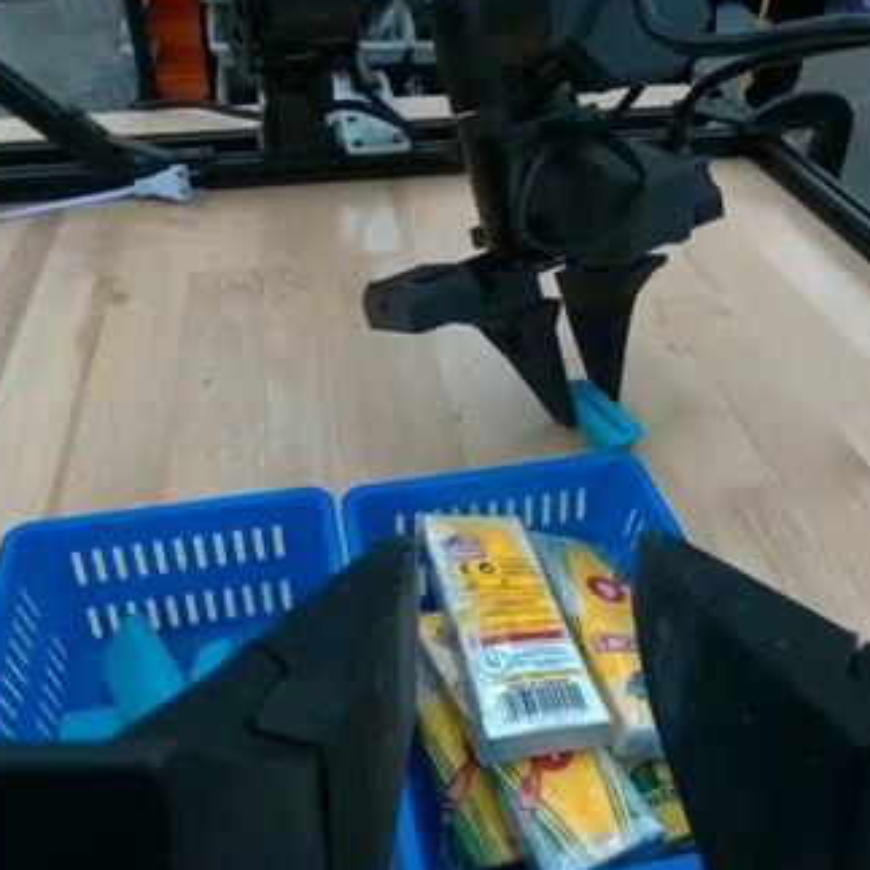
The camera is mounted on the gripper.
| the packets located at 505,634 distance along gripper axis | 134 millimetres |
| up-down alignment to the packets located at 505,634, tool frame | down 103 millimetres |
